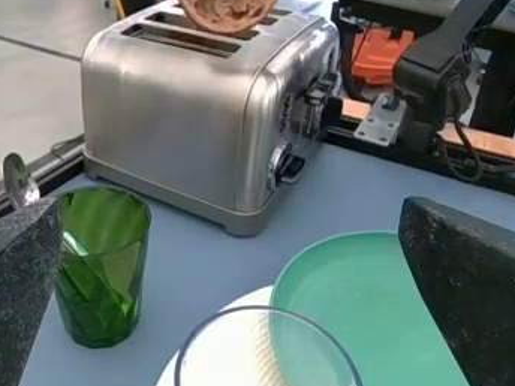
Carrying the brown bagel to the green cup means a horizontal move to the left in the frame.
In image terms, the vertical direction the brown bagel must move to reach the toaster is down.
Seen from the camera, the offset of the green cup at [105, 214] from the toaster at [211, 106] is 9.5 centimeters to the left, 9.9 centimeters down and 8.0 centimeters back.
